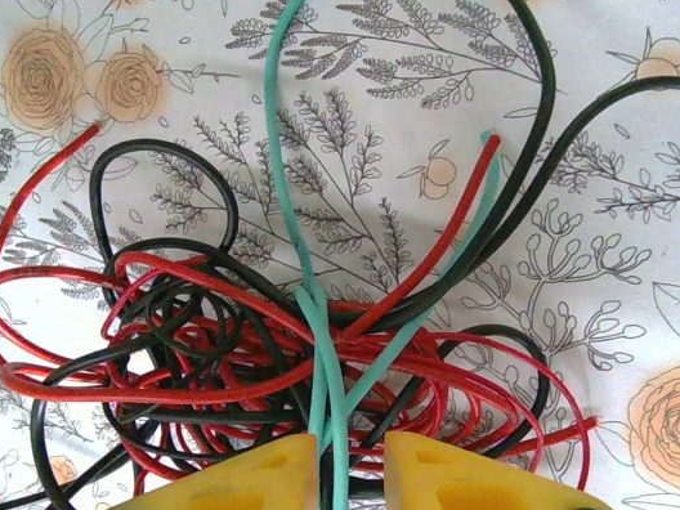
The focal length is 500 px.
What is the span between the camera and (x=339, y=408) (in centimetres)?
12.3

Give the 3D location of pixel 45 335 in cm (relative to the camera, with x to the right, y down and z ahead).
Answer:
(-12.1, 3.3, 20.6)

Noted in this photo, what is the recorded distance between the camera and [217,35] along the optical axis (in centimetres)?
17.9

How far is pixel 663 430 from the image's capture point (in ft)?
0.478

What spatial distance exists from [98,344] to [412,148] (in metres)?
0.143

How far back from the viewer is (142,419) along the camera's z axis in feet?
0.558

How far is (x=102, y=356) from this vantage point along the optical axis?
0.156 metres

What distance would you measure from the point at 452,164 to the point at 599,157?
4.3 cm

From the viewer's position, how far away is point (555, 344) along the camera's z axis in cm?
15.3

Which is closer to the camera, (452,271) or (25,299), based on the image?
(452,271)

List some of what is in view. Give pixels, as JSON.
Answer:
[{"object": "green strand", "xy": [339, 460]}]

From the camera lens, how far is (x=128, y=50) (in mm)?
189

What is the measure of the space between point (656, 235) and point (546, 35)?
67 mm

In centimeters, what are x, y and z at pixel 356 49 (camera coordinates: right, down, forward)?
(0.5, -6.7, 16.5)

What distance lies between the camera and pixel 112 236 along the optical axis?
7.65 inches

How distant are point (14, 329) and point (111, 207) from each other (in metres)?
0.071

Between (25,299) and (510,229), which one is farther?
(25,299)

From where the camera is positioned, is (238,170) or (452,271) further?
(238,170)
